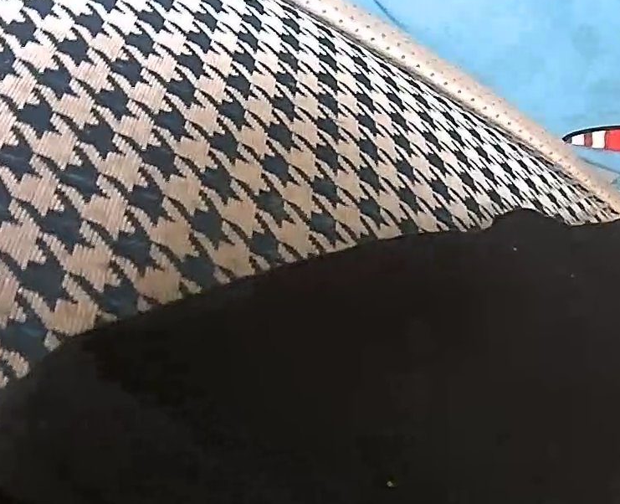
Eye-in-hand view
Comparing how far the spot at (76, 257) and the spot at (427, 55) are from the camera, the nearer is the spot at (76, 257).
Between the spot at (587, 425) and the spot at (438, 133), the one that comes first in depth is the spot at (587, 425).
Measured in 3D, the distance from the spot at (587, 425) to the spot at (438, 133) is 20.3 cm.
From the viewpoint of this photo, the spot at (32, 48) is 22.1 cm away.
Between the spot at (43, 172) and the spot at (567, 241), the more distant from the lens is the spot at (567, 241).
